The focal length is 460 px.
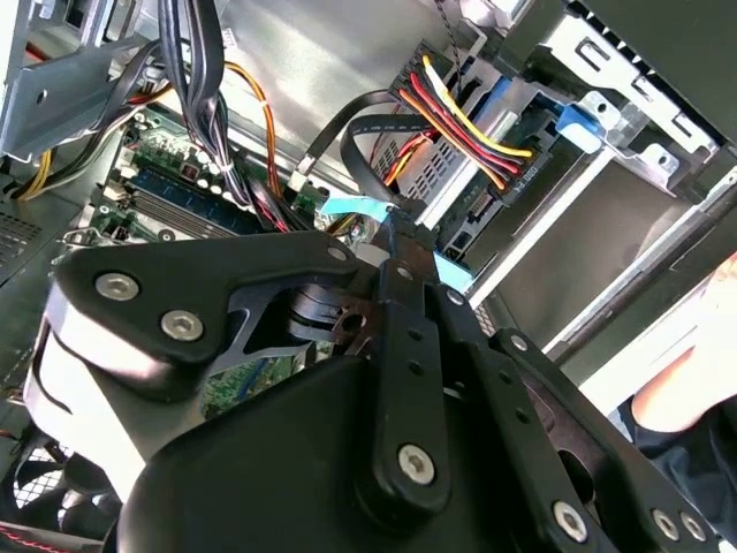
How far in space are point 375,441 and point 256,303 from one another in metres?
0.045

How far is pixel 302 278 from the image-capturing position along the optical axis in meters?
0.103

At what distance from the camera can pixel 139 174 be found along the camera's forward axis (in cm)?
28.7

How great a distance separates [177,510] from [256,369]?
35.9 cm

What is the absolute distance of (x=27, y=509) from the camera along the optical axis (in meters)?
0.286

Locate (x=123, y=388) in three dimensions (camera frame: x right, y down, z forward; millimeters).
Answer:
(-37, 17, 69)

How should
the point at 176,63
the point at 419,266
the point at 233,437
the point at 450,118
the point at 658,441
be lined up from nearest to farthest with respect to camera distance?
the point at 233,437 < the point at 419,266 < the point at 450,118 < the point at 176,63 < the point at 658,441

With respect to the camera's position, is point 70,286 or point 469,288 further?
point 469,288

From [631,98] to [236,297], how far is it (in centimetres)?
14.3

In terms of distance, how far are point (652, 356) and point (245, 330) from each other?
0.485m

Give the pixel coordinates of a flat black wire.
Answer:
(351, 129)

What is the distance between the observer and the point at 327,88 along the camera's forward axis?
300 mm

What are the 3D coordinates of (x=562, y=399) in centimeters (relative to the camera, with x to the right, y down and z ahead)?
(4.4, 2.8, 10.3)

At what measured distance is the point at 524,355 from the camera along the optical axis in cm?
11.1

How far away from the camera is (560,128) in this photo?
0.162 m

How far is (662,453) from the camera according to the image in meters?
0.646

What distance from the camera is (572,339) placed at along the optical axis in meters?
0.206

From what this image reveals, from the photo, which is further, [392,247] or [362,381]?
[392,247]
